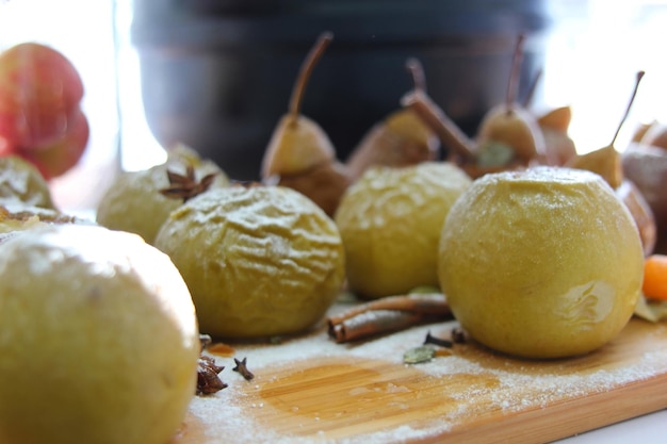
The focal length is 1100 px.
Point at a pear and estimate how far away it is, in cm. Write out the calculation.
Pixel: (306, 147)
Opposite edges: (310, 198), (321, 34)
Size in the image = √((321 - 310)² + (198 - 34)²) = 164 px
Real size ≈ 8.6 cm
Depth = focal length · real size / size in the image = 1100 · 8.6 / 164 = 57.7 cm
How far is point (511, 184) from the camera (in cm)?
43.0
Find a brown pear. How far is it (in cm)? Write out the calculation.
Pixel: (619, 182)
Opposite edges: (636, 78), (647, 255)
Size in the image = √((647 - 636)² + (255 - 78)²) = 177 px
Real size ≈ 8.0 cm
Depth = focal length · real size / size in the image = 1100 · 8.0 / 177 = 49.7 cm
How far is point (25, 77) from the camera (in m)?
0.526
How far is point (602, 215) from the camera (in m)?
0.422
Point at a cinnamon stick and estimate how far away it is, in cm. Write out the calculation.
Pixel: (388, 315)
Opposite edges: (328, 329), (446, 303)
Size in the image = √((446 - 328)² + (329 - 303)²) = 121 px
Real size ≈ 5.1 cm
Depth = focal length · real size / size in the image = 1100 · 5.1 / 121 = 46.4 cm
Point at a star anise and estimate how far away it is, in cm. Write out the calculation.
Pixel: (186, 184)
Opposite edges: (160, 190), (214, 178)
Size in the image = √((214 - 160)² + (190 - 178)²) = 55 px
Real size ≈ 2.5 cm
Depth = focal length · real size / size in the image = 1100 · 2.5 / 55 = 50.0 cm
